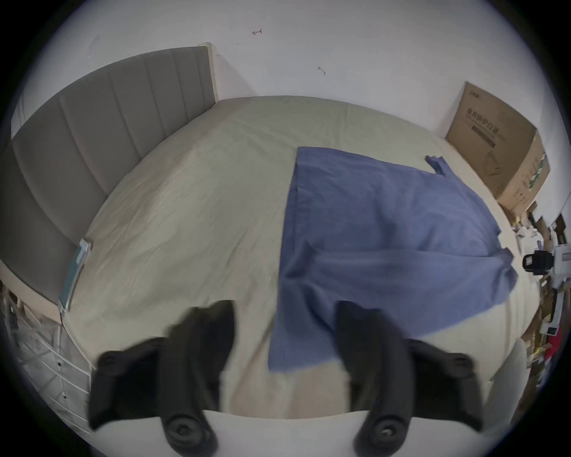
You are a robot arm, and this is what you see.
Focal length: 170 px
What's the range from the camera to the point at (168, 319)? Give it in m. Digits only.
0.150
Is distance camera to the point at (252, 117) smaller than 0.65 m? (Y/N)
Y
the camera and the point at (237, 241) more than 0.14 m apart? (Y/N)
Y
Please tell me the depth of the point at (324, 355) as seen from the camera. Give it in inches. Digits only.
5.4
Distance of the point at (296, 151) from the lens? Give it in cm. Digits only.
34.6
